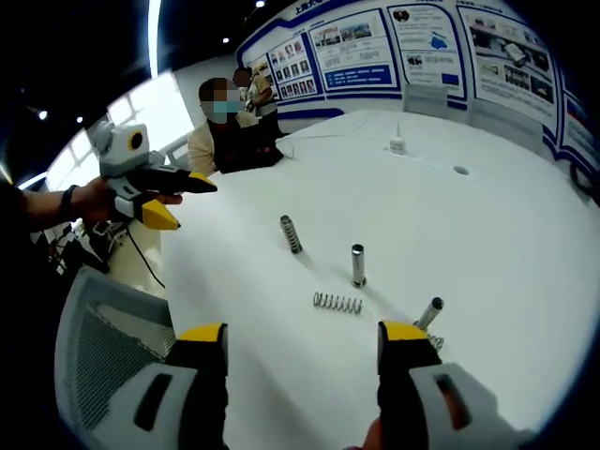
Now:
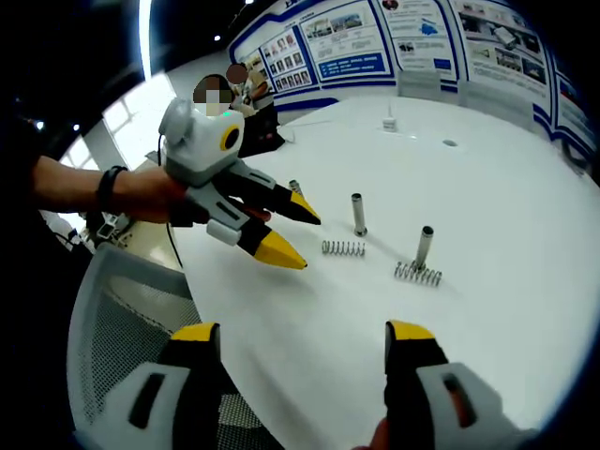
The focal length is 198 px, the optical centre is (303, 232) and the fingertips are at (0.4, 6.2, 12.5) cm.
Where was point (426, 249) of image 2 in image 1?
[430, 320]
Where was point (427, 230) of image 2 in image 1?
[437, 303]
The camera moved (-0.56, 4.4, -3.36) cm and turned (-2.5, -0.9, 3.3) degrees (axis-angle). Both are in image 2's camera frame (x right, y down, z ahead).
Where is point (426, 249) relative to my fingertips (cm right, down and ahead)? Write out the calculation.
Same point in image 1: (430, 320)
Lens distortion: too large to triangulate
Estimated depth ~ 16.0 cm
Right of the camera ~ 11.6 cm
Down from the camera ~ 1.7 cm
Offset = (right, down, depth) - fingertips = (11.6, 1.7, 16.0) - (0.4, 6.2, 12.5) = (11.2, -4.5, 3.5) cm
Is that point where the fingertips would close? no
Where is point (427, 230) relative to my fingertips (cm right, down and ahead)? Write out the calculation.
Same point in image 1: (437, 303)
Lens distortion: too large to triangulate
Estimated depth ~ 14.9 cm
Right of the camera ~ 10.9 cm
Down from the camera ~ -0.2 cm
Offset = (right, down, depth) - fingertips = (10.9, -0.2, 14.9) - (0.4, 6.2, 12.5) = (10.5, -6.4, 2.4) cm
Is that point where the fingertips would close? no
